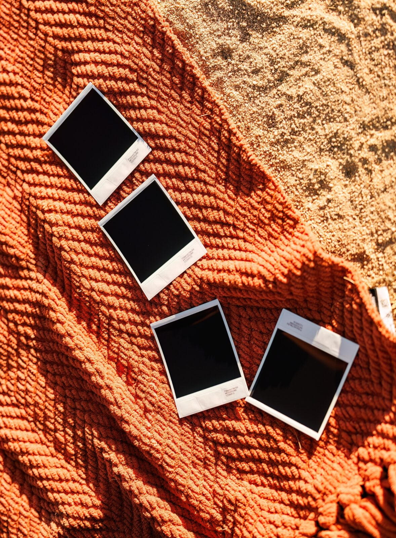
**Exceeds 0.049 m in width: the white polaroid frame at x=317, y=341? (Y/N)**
Y

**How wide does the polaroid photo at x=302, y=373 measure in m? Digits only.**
0.089

